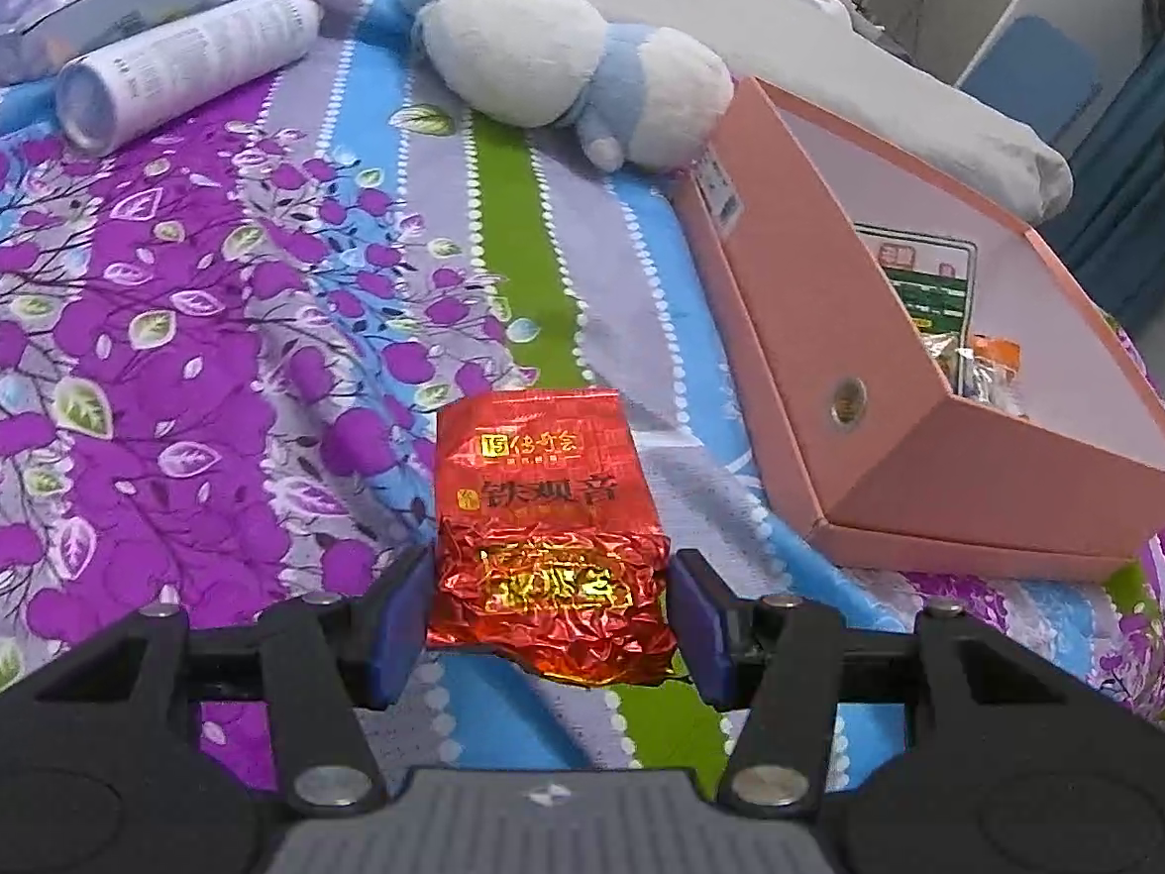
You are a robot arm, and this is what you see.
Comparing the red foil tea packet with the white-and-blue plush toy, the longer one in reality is the white-and-blue plush toy.
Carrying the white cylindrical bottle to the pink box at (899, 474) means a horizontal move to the right in the frame.
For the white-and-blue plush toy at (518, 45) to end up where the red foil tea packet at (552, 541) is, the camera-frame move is 2.4 cm to the right, 26.4 cm down and 30.2 cm back.
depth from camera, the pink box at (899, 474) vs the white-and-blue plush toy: closer
